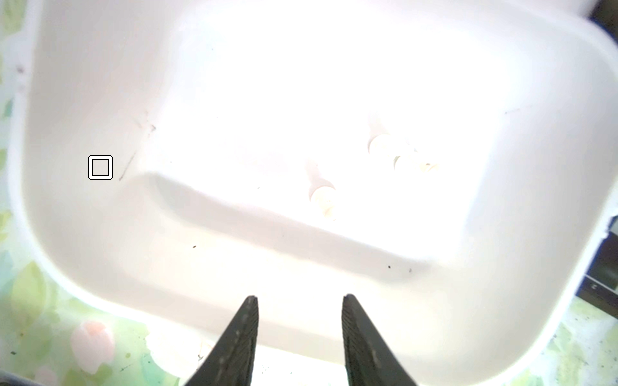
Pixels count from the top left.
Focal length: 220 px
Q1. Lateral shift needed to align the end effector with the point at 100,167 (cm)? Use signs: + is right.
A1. -10.6

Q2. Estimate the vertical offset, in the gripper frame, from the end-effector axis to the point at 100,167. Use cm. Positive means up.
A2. +4.4

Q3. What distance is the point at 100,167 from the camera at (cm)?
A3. 11.6

